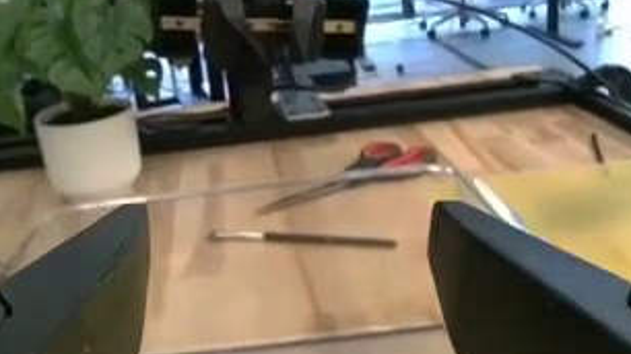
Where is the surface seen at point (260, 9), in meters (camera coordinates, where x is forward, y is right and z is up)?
(0.566, -0.048, 0.144)

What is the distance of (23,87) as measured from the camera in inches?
21.02

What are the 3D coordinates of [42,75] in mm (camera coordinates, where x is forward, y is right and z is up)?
(516, -220, 82)

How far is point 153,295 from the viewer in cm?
47.8

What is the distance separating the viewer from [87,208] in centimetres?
62.0

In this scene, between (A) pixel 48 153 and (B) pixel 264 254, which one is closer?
(B) pixel 264 254

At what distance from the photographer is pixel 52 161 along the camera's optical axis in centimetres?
61.1

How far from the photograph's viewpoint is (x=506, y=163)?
0.661 meters

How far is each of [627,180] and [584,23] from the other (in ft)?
15.064

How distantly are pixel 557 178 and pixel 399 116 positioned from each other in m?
0.349

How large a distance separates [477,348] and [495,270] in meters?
0.014

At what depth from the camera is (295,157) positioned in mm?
707

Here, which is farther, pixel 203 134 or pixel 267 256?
pixel 203 134

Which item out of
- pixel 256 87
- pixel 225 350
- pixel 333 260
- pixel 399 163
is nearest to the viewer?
pixel 225 350

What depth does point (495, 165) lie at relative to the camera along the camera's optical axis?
2.159 feet

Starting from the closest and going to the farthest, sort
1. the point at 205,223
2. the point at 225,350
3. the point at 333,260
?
the point at 225,350
the point at 333,260
the point at 205,223

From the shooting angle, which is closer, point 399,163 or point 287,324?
point 287,324

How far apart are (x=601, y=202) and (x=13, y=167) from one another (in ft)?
1.947

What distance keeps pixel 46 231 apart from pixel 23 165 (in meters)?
0.190

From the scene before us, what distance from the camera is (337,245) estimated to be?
0.527 meters

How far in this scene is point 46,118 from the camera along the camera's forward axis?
0.601 meters

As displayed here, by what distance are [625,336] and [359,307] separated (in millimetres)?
387

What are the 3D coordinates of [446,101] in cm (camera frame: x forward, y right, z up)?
(80.9, 15.2, 9.0)
